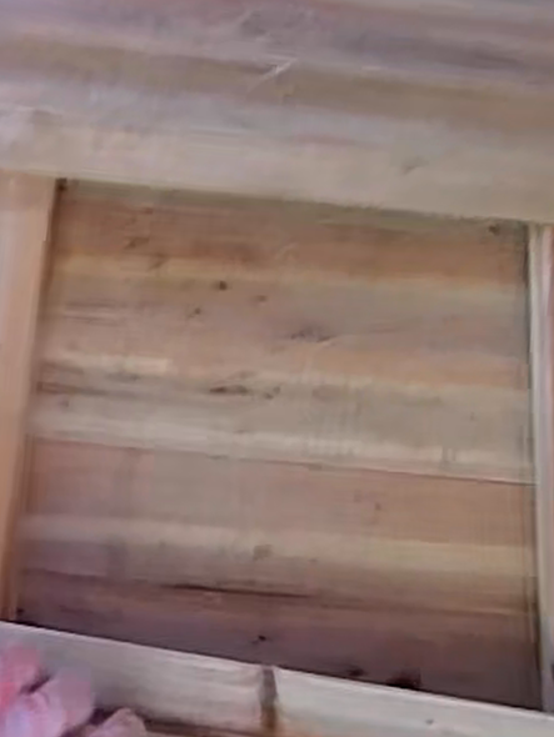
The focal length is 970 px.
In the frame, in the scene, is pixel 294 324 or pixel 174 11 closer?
pixel 174 11

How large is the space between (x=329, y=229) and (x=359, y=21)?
0.392ft

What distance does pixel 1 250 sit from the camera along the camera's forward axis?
0.52 meters

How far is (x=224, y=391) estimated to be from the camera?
560mm

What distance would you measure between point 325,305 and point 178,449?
120 mm

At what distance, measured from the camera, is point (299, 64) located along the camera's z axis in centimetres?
52.1

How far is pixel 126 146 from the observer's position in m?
0.52

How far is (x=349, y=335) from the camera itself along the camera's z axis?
0.57 m

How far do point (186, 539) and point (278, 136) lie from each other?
22.8cm

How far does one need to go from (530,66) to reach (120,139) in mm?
228

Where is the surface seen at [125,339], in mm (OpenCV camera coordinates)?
(-88, -18, 564)

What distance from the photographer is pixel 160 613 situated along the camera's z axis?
21.23 inches

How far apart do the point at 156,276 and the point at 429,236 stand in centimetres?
16.3

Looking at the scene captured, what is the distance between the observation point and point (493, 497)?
1.838ft

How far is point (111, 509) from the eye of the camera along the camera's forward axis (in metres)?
0.55

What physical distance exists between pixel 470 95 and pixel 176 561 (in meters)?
0.30

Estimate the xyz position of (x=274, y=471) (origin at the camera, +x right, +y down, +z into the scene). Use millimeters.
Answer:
(-2, 58, 554)

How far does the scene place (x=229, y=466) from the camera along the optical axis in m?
0.55

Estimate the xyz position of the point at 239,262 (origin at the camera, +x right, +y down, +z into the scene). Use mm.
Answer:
(-22, -63, 573)
